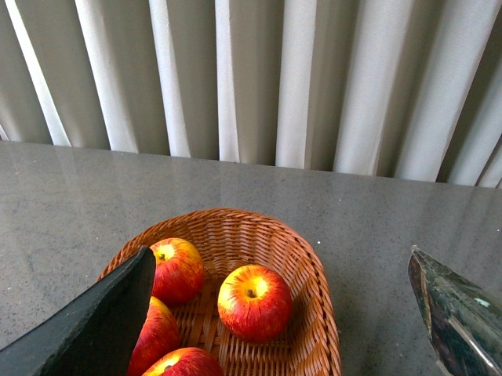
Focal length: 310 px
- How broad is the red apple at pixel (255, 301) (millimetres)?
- 69 mm.
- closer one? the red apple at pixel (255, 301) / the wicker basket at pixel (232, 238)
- The red apple.
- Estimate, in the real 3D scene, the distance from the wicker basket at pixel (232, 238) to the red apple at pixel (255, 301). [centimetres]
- 14.5 cm.
